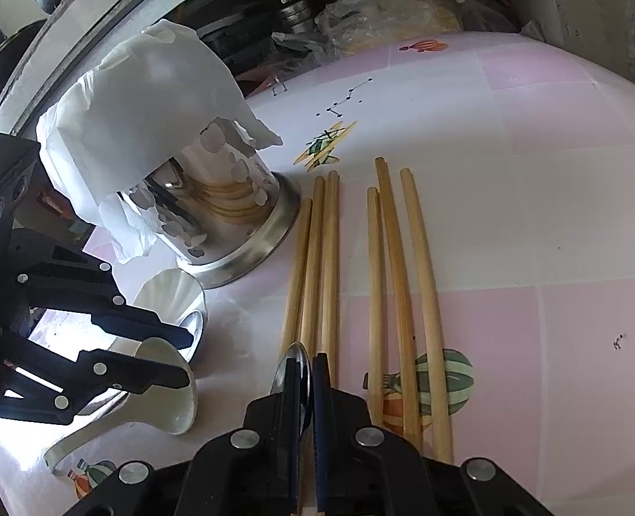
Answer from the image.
1. Camera-to-spot at pixel x=284, y=321 range?
19.8 cm or so.
2. By how much does the camera's distance to the spot at pixel x=260, y=12 exceed its distance to the spot at pixel x=361, y=141?
It's 42.4 cm farther away.
3. The spot at pixel x=436, y=255 — depth?
Somewhere near 18.3 cm.
4. Straight-line distance, the spot at pixel x=284, y=321 to the spot at pixel x=60, y=474?
Looks like 22.3 cm.
5. Figure out whether the spot at pixel x=267, y=234 or the spot at pixel x=150, y=271 is nearer the camera.
Pretty sure it's the spot at pixel x=267, y=234.
6. How far away from the viewer does the spot at pixel x=60, y=474 sit?
Close to 18.7 cm.
7. what is distance between the spot at pixel x=260, y=12 and the spot at pixel x=436, y=255
Best guess: 81.5 cm.
8. Estimate the distance that separates the spot at pixel x=361, y=141 and the spot at pixel x=267, y=234.
It comes to 11.5 cm.
